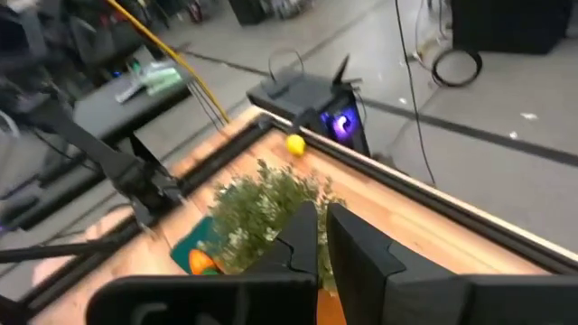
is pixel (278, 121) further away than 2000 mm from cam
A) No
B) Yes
A

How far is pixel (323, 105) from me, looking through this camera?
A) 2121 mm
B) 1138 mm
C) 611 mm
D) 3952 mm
B

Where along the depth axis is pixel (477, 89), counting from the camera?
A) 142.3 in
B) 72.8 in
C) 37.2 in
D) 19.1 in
B

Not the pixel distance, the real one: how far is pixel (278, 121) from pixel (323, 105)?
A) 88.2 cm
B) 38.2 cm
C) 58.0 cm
B

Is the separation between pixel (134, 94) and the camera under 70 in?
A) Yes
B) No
A

